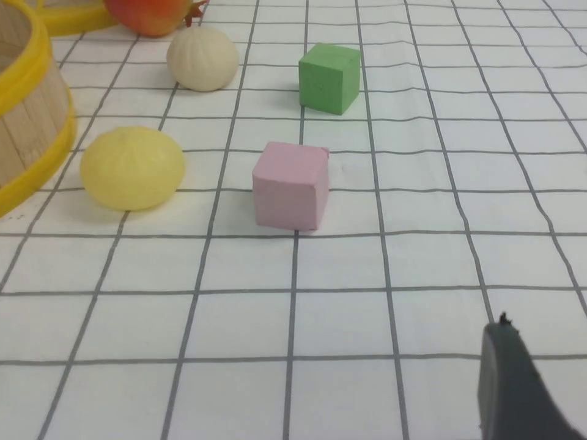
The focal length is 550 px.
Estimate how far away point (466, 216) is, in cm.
31.8
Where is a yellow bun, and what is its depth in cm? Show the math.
Pixel: (131, 168)
Endpoints: (132, 126), (132, 211)
Apparent span = 211 - 126 = 85 px
Real span: about 4.7 cm
Distance from the camera = focal length * real span / apparent span = 550 * 4.7 / 85 = 30.4 cm
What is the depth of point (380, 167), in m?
0.352
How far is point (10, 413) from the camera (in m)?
0.226
